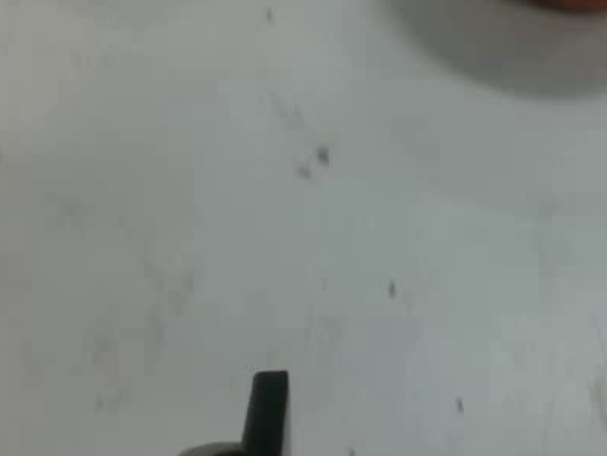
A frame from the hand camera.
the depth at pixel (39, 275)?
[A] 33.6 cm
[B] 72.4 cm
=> [A] 33.6 cm
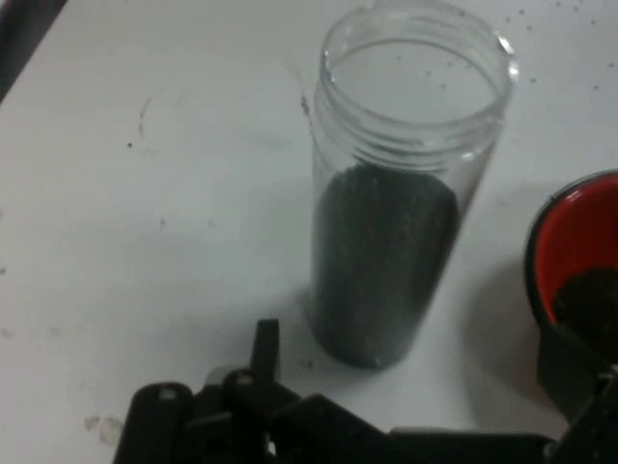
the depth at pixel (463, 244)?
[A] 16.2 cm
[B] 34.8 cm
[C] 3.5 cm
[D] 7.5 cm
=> [B] 34.8 cm
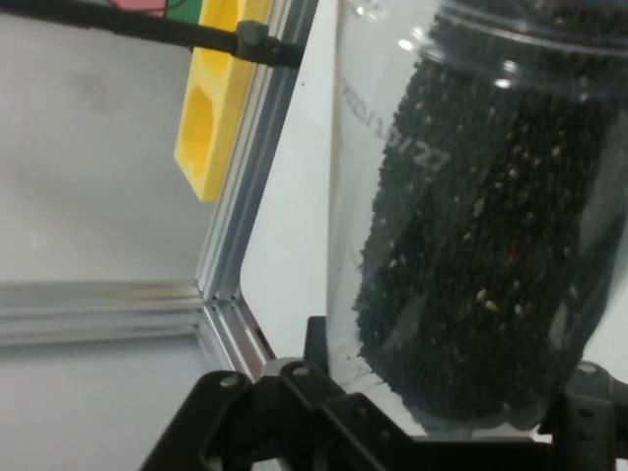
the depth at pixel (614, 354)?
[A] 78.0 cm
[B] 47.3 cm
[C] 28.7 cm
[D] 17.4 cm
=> [C] 28.7 cm
